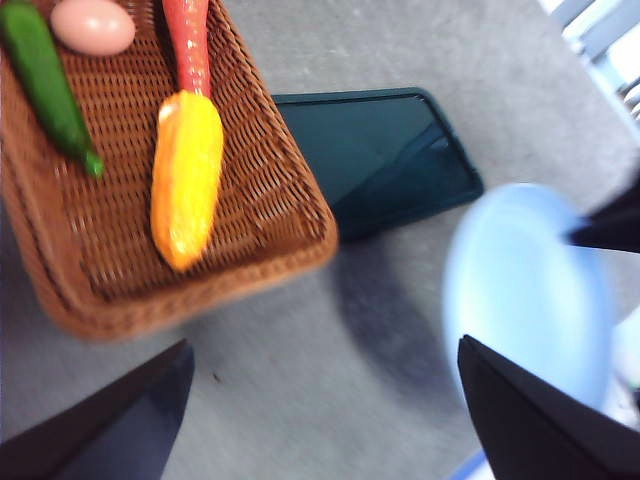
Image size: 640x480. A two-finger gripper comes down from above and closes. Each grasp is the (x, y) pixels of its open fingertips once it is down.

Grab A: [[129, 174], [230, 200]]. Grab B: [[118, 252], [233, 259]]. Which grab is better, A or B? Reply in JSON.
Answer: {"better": "A", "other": "off_balance"}

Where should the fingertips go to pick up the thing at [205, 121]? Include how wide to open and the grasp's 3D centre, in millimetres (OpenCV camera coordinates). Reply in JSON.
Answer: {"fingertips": [[133, 178], [227, 197]], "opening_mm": 67, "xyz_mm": [-107, -38, 336]}

